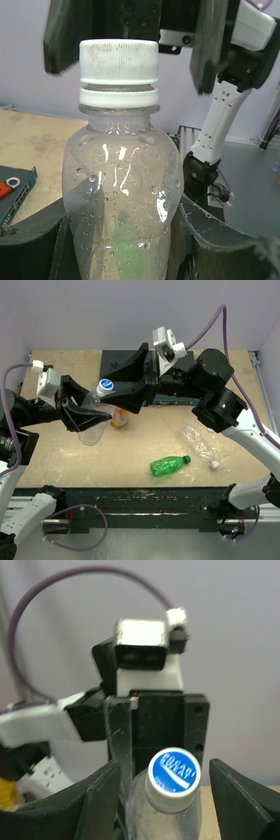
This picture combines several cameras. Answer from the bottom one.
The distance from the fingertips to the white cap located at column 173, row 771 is 8 millimeters.
